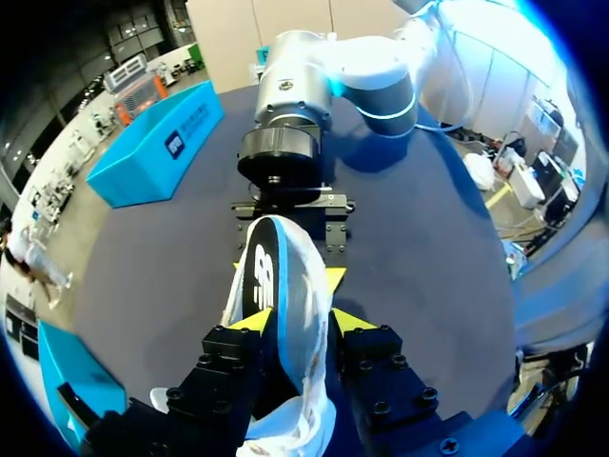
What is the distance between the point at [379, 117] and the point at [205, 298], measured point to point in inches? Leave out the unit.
14.0
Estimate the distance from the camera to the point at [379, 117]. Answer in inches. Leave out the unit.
9.5
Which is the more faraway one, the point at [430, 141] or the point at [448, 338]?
point at [430, 141]
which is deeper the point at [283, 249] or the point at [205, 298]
point at [205, 298]
